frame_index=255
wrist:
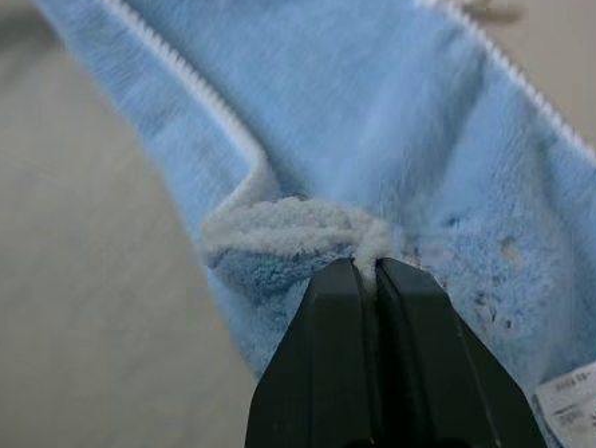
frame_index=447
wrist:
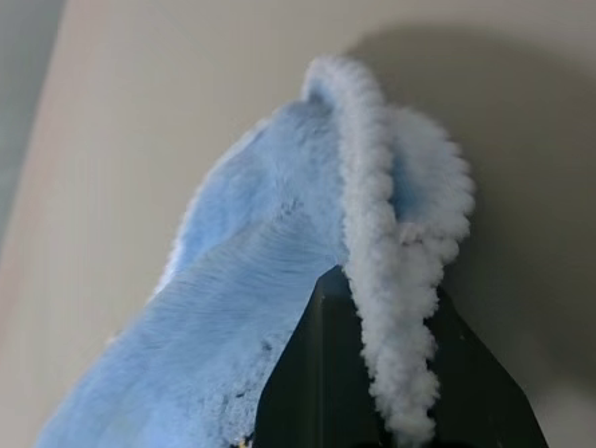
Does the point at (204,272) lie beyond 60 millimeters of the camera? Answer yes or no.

yes

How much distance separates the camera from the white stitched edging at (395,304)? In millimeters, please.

67

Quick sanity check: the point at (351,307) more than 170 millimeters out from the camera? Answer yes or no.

no

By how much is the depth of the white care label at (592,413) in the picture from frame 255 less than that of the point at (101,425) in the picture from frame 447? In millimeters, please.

56

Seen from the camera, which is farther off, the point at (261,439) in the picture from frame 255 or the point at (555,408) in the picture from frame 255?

point at (555,408) in the picture from frame 255

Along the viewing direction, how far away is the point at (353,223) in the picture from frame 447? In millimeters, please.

74

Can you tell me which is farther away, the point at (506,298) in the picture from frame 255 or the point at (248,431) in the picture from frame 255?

point at (506,298) in the picture from frame 255

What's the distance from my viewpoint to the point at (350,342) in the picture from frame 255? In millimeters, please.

69

